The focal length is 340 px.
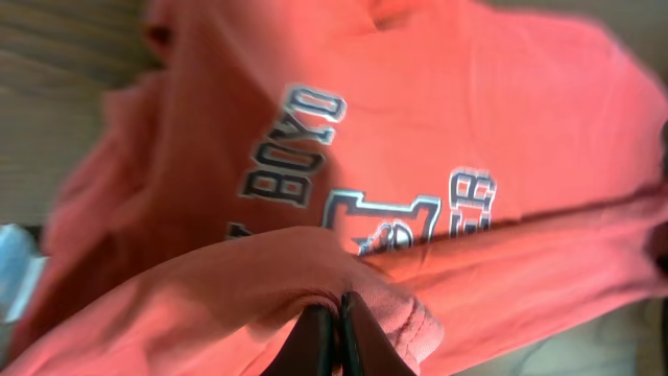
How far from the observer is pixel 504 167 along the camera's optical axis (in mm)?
315

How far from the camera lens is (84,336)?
15.3cm

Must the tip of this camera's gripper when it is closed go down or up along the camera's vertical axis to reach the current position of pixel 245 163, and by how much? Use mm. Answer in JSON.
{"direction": "up", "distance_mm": 49}

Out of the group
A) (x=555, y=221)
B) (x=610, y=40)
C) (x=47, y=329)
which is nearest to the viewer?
(x=47, y=329)

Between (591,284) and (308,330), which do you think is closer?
(308,330)

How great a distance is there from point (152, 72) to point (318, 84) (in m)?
0.101

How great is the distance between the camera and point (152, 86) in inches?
7.52

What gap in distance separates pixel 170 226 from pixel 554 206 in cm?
35.7

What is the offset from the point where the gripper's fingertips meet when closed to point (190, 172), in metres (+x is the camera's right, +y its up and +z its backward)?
(-0.082, 0.043, -0.098)

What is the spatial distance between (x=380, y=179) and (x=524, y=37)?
8.11 inches

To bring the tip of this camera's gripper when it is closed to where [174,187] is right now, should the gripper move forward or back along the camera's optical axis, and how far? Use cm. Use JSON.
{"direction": "forward", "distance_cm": 9.5}

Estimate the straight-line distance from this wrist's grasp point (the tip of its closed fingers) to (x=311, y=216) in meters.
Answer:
0.131

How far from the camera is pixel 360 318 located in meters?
0.076

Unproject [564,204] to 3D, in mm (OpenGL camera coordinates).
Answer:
(240, -16, -355)

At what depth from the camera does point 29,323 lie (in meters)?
0.166

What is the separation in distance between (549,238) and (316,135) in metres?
0.267

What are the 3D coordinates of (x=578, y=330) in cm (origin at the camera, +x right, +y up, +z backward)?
(27.2, -15.9, -37.6)

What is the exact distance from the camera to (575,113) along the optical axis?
1.166 ft

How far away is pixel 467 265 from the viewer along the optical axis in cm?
29.1

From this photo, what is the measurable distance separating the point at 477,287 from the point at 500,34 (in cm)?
22.6

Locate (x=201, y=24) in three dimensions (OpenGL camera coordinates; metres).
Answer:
(-0.079, 0.096, -0.197)

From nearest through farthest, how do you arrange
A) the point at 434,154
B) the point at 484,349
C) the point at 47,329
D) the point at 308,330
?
1. the point at 308,330
2. the point at 47,329
3. the point at 434,154
4. the point at 484,349

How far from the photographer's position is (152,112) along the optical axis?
0.624 ft

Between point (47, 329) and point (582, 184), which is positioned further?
point (582, 184)

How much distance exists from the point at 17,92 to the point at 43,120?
0.017m

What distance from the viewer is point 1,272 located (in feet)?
0.529

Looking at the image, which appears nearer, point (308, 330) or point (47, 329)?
point (308, 330)
